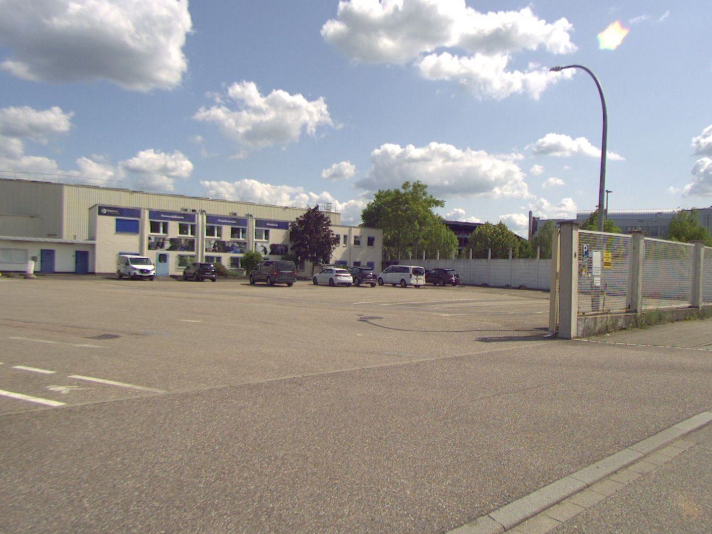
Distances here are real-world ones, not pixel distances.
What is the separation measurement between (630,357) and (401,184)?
2083 inches

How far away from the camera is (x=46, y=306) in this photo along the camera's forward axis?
16.3 metres

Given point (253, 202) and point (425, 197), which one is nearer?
point (425, 197)

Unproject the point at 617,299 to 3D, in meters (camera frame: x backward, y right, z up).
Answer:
(-12.19, 6.53, -0.78)

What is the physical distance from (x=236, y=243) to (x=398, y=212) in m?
18.5

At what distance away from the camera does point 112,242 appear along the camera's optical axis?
46719 millimetres

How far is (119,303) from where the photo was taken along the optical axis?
17.6 metres

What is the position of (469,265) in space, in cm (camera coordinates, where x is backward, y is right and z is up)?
(-5057, 1161, 16)

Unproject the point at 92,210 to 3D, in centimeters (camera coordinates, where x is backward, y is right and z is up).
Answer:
(-4768, -2429, 500)

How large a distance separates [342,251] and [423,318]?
46251mm

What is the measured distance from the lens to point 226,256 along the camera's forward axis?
52535mm

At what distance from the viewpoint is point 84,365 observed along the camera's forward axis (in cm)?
699

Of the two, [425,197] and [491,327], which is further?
[425,197]

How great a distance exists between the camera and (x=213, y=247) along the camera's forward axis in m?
51.8

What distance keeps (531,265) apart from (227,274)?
2867 centimetres

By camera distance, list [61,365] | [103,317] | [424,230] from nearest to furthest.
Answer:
[61,365], [103,317], [424,230]

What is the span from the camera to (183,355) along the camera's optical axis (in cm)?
802

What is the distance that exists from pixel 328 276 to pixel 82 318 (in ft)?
89.6

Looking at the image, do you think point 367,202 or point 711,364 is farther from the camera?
point 367,202

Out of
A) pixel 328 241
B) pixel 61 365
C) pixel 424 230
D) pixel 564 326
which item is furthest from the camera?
pixel 424 230

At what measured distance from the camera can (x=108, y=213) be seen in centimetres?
4653

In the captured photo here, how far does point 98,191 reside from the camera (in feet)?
189

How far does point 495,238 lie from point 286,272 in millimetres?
36921
